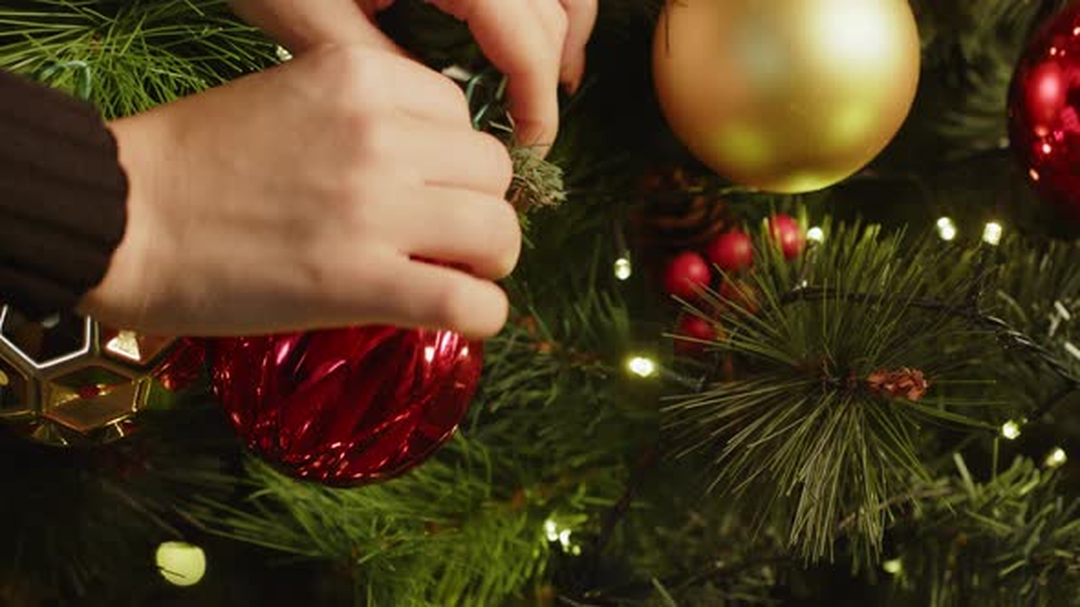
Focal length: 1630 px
> Need depth of the red bauble located at 346,397 from the camera. I need it in cm. Number only.
49.1
> Need depth of the surface at 559,481 from the camera. I need it in cm. Number only.
65.3
> Need depth of the surface at 810,121 from the camera. I need it in cm. Number only.
53.8
> Need depth of the surface at 83,256 from the camera. I need it in cm. Number only.
42.1
> Need depth of the surface at 4,381 from the camera. I need it in cm. Number only.
50.1
> How far is the surface at 83,256 located from the surface at 4,381 in cm? Number only.
9.9
> What distance separates the surface at 559,481 from the red bauble located at 346,397 in cm? Number only.
18.0
